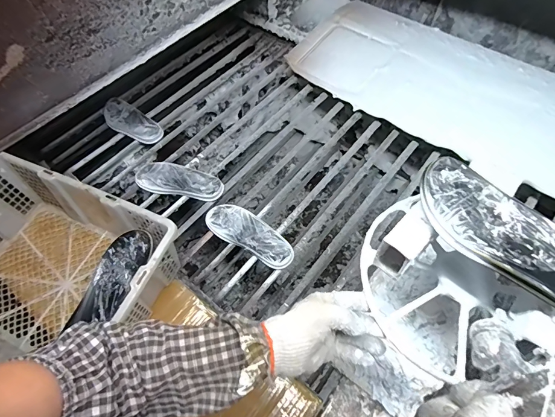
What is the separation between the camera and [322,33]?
4.005 ft

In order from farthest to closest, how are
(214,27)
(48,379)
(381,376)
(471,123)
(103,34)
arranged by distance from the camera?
1. (214,27)
2. (471,123)
3. (103,34)
4. (381,376)
5. (48,379)

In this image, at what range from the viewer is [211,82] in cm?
119.7

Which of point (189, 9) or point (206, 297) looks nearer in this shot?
point (206, 297)

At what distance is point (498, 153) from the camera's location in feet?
2.980

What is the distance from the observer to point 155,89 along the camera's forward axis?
1.205 m

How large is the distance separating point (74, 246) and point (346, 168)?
3.461ft

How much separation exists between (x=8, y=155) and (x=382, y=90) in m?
0.994

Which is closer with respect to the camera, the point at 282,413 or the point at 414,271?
the point at 282,413

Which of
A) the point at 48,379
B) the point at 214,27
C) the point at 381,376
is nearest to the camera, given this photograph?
the point at 48,379

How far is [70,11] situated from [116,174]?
43.7 centimetres

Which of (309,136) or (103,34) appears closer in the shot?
(103,34)

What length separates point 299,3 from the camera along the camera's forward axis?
4.426 feet

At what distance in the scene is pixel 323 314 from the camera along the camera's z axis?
0.419 meters

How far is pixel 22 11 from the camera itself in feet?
2.229

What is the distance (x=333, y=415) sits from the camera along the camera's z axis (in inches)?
23.58

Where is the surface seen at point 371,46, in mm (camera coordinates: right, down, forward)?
(311, -538, 1176)

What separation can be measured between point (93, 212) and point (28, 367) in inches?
20.72

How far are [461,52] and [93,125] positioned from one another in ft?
3.882

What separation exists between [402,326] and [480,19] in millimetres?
1480

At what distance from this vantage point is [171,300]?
2.401 feet

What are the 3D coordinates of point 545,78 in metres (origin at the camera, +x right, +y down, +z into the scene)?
(0.815, -0.397, 1.094)

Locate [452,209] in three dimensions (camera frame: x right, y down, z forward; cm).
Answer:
(20.2, 0.1, 41.2)
